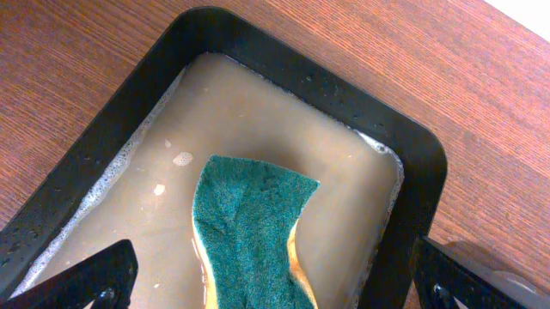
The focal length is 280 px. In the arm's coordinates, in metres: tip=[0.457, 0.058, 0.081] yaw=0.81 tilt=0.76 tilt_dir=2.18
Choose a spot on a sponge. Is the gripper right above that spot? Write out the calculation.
Sponge: pixel (253, 194)
Going straight down, the gripper lands at: (253, 247)
Gap right in the picture ≈ -0.001 m
Gap up in the picture ≈ 0.028 m
Picture right, in the arm's axes = (cos(yaw), sin(yaw)) = (cos(0.81), sin(0.81)) = (0.689, 0.724)
Picture up, in the arm's axes = (-sin(yaw), cos(yaw)) = (-0.724, 0.689)
Move = gap right × picture right + gap up × picture up = -0.001 × (0.689, 0.724) + 0.028 × (-0.724, 0.689) = (-0.021, 0.019) m
Goal = tip + move = (0.457, 0.058) + (-0.021, 0.019) = (0.436, 0.077) m
Length of the move = √((-0.021)² + 0.019²) = 0.028 m
Lined up (within 0.02 m)? 0.028 ≥ 0.02, so no
